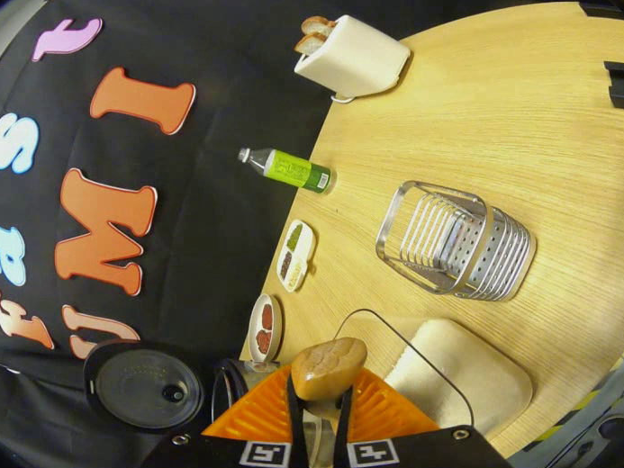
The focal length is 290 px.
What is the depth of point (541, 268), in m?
0.185
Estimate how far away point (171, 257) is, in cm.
78.7
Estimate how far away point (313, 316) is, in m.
0.546
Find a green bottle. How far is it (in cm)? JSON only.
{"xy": [279, 165], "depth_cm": 54.5}
